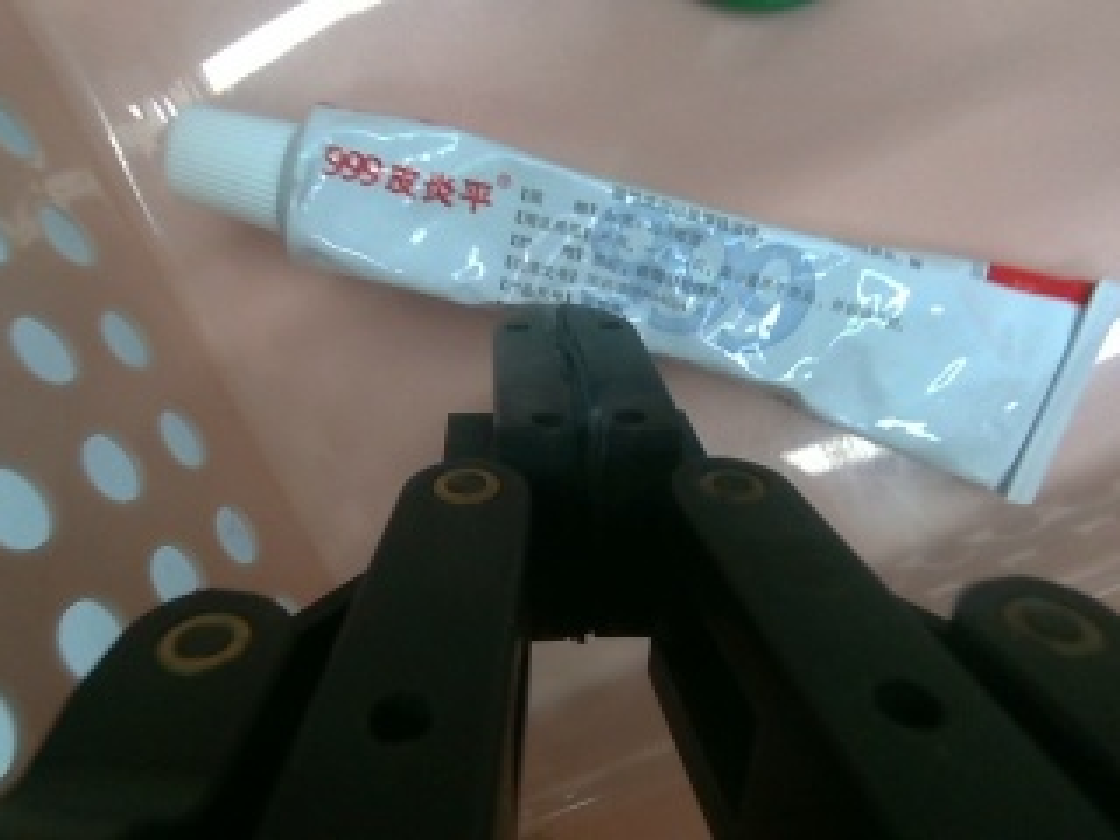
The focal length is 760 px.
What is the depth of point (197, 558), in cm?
9.6
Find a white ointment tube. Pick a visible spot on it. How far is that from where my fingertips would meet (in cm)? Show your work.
Where the fingertips would meet: at (552, 387), depth ≈ 10.8 cm
White ointment tube: at (652, 264), depth ≈ 10.9 cm
Forward = object depth − fingertip depth = 10.9 − 10.8 = 0.1 cm
Right of the fingertips ≈ 1.4 cm
Down from the fingertips ≈ -1.8 cm
Distance = √(forward² + right² + down²) = √(0.1² + 1.4² + (-1.8)²) = 2.3 cm
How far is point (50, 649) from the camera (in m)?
0.070
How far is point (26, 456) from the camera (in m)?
0.077
